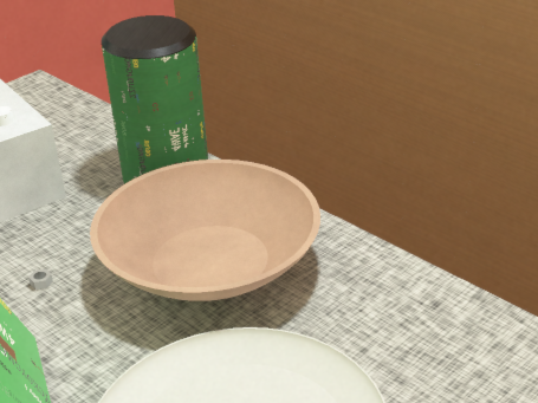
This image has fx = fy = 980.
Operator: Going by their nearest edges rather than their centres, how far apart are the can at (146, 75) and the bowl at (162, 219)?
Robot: 14 millimeters.
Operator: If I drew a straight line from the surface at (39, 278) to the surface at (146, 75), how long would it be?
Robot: 154 millimeters.
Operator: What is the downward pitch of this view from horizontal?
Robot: 34°.
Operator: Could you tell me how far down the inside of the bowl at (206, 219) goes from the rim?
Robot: 33 millimeters.
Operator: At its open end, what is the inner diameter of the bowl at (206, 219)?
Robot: 140 millimeters.
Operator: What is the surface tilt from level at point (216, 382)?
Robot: 0°.
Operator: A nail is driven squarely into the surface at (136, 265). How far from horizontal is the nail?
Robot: 49°.
